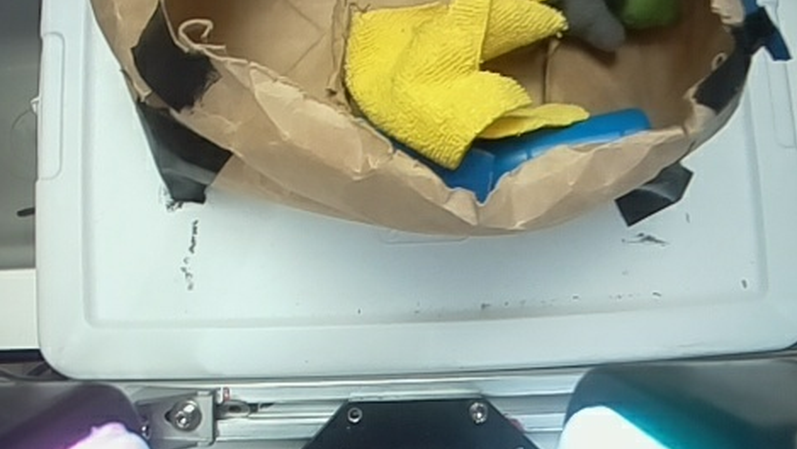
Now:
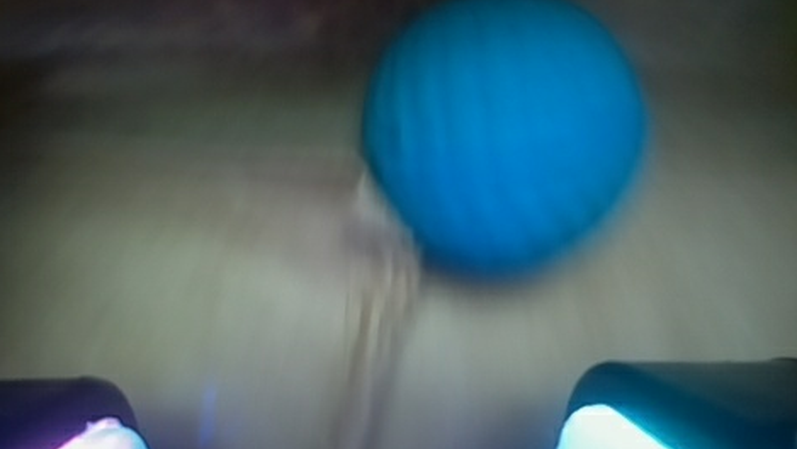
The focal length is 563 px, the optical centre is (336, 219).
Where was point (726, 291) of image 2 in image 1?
out of view
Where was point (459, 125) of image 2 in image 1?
out of view
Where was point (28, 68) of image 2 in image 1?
out of view
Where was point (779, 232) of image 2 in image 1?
out of view
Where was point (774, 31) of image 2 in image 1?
out of view
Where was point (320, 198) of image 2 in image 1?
out of view
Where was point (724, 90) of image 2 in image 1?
out of view
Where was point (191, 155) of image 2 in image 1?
out of view
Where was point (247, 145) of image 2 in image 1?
out of view
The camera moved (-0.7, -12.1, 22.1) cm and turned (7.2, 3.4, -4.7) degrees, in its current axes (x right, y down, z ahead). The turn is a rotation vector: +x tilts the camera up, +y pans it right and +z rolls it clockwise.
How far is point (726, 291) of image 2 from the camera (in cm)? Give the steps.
In image 1: out of view, so can't triangulate
Estimated depth ≈ 9.6 cm
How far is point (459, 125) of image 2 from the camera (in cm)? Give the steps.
In image 1: out of view, so can't triangulate
Estimated depth ≈ 7.0 cm
